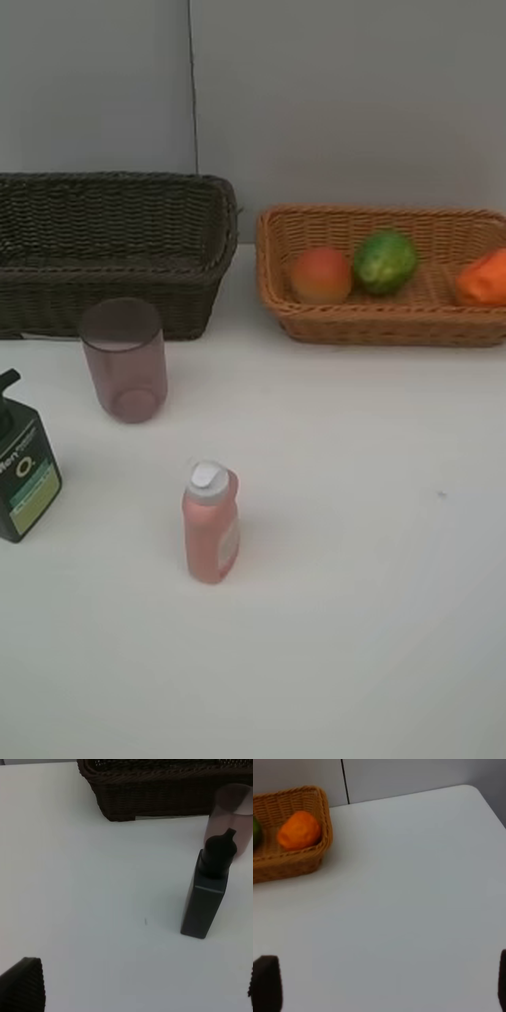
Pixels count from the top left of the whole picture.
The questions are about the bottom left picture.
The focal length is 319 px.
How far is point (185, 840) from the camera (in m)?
0.518
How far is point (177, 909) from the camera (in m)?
0.438
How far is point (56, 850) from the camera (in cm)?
49.0
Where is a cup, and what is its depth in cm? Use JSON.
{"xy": [233, 817], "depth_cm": 42.4}
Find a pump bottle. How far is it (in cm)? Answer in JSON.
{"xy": [207, 896], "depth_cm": 33.4}
